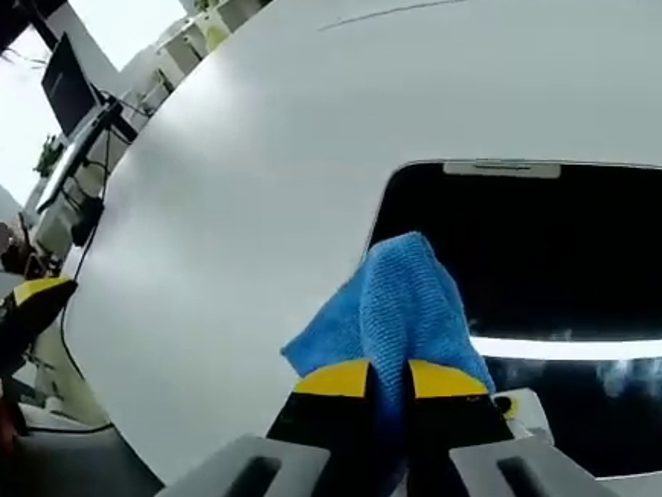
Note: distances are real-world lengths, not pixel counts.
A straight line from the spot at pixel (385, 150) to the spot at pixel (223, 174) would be 0.18 meters long.
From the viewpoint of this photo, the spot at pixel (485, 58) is 0.23 meters away.
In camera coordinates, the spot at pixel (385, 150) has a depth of 0.22 meters.
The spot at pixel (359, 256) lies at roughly 0.19 meters from the camera.
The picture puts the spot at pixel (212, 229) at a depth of 0.27 meters.
